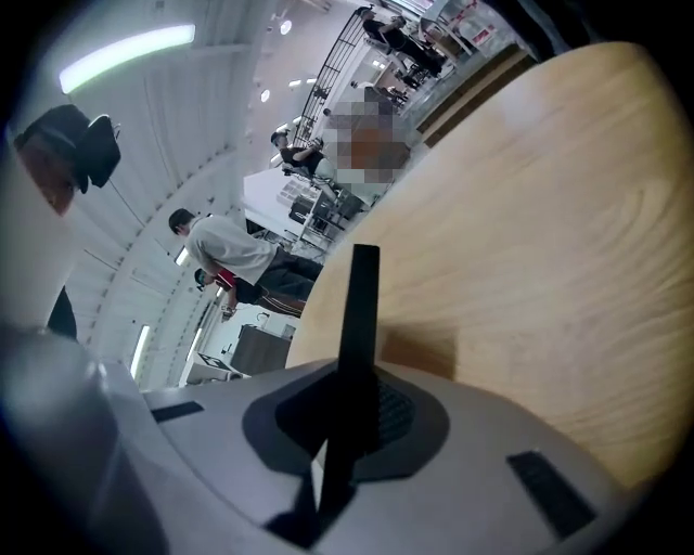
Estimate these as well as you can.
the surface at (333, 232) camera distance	3.94 m.
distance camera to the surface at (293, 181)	5.21 m.
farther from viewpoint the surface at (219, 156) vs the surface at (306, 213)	The surface at (306, 213).
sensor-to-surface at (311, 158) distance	1.78 m.
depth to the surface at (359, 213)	2.89 m.
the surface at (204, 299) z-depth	4.11 m.
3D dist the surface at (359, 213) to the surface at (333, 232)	1.21 m.
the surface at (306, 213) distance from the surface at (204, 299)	4.19 m.
